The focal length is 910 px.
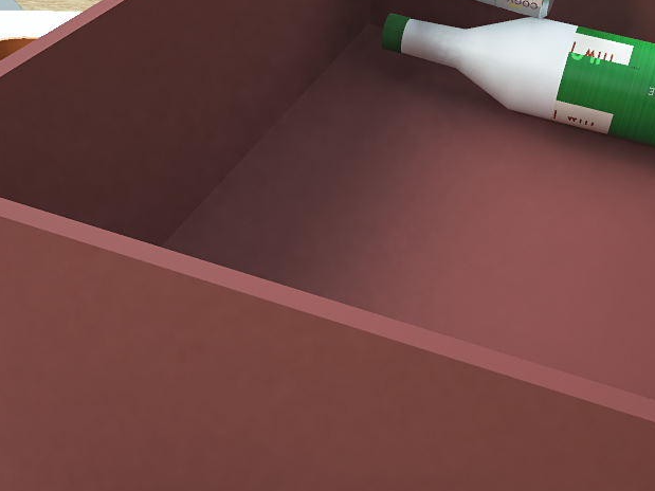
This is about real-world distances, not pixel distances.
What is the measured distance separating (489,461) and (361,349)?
0.054 metres

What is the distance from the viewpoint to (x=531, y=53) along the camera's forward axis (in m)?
0.693

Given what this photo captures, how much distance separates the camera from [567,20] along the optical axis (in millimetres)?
793

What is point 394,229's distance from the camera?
1.966ft

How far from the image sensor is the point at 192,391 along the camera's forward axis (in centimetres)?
31.2

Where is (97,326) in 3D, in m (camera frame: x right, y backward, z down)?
(-0.078, -0.312, 0.027)

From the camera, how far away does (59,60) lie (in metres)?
0.409

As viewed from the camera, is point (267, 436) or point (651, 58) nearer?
point (267, 436)

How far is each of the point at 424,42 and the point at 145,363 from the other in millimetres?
492

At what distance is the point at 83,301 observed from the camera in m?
0.307

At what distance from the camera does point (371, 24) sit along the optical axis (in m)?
0.863

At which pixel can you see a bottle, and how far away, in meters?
[603,82], 0.680 meters

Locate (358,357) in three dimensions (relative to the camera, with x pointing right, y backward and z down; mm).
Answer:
(9, -275, 34)

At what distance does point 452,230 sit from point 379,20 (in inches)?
12.87

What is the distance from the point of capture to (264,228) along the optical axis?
1.931 feet

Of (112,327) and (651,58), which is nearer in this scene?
(112,327)

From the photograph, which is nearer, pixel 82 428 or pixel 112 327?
pixel 112 327

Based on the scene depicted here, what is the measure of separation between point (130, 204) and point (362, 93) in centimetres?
29.3
